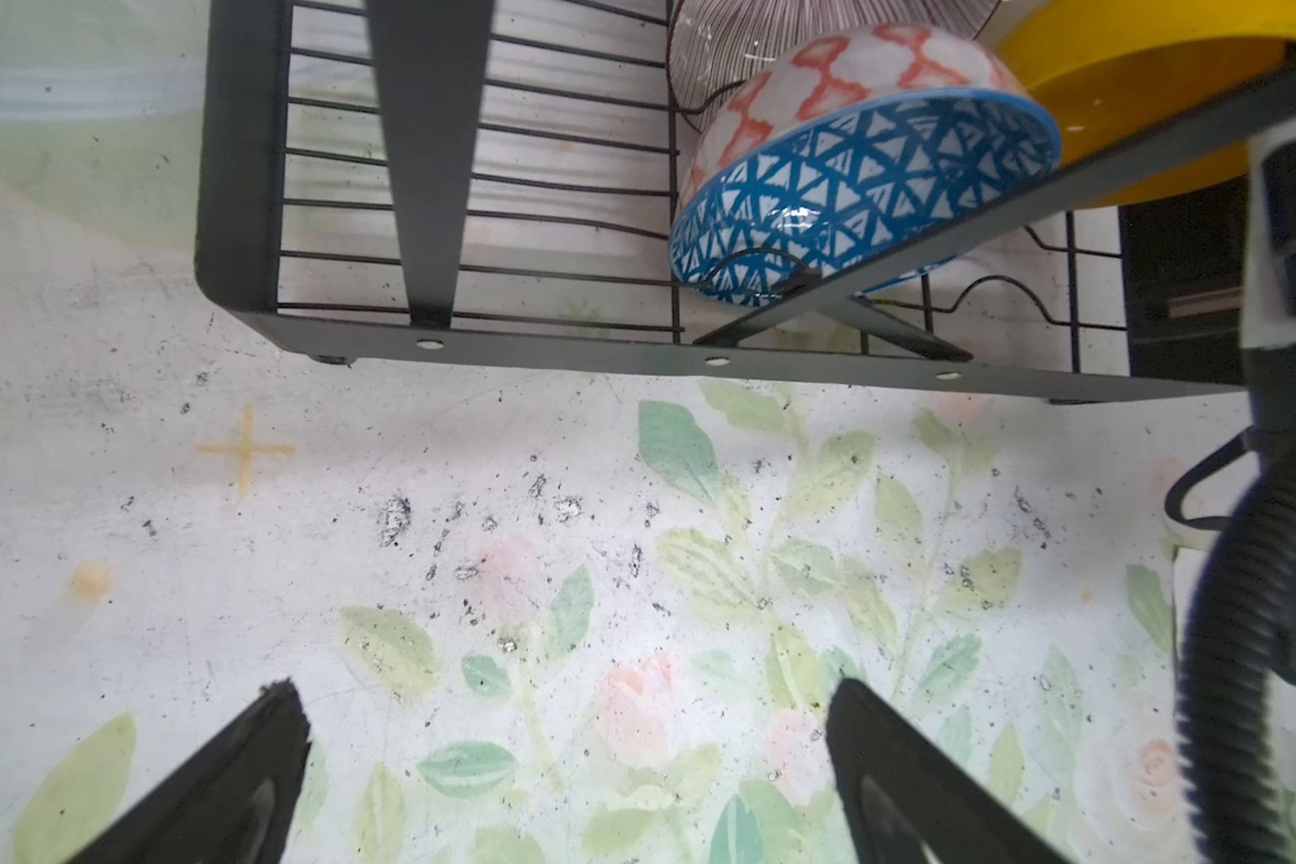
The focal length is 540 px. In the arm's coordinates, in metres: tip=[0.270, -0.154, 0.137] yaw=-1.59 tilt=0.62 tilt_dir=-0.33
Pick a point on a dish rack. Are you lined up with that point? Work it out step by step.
Dish rack: at (416, 228)
Going straight down, the gripper lands at: (500, 586)
Gap right in the picture: about -0.029 m
Gap up in the picture: about 0.088 m
Picture right, in the arm's axes = (cos(yaw), sin(yaw)) = (cos(-1.59), sin(-1.59)) = (-0.019, -1.000)
Picture up, in the arm's axes = (-sin(yaw), cos(yaw)) = (1.000, -0.019)
Move = gap right * picture right + gap up * picture up = -0.029 * (-0.019, -1.000) + 0.088 * (1.000, -0.019) = (0.089, 0.027) m
Target = tip + move = (0.270, -0.154) + (0.089, 0.027) = (0.359, -0.127) m
Length of the move = sqrt(0.089^2 + 0.027^2) = 0.093 m
Lined up (within 0.02 m)? 0.093 >= 0.02, so no
